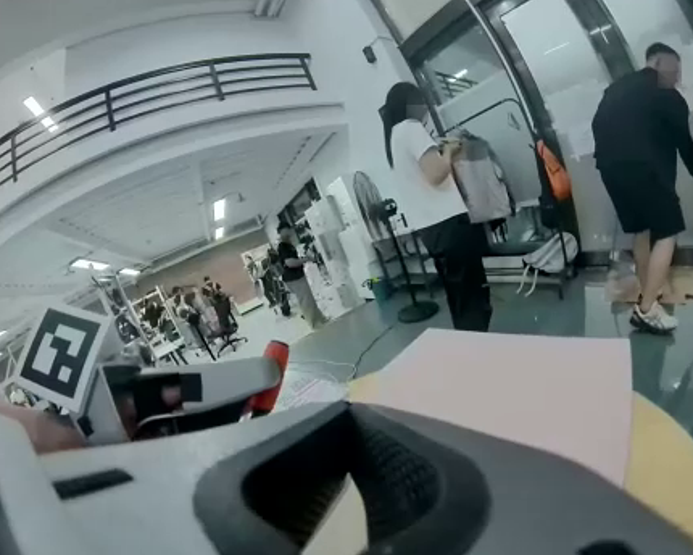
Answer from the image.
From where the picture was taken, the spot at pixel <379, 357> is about 1.8 m away.
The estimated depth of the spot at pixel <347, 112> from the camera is 2.9 m.
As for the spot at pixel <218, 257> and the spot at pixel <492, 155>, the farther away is the spot at pixel <218, 257>.
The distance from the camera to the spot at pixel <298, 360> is 2.4 m.
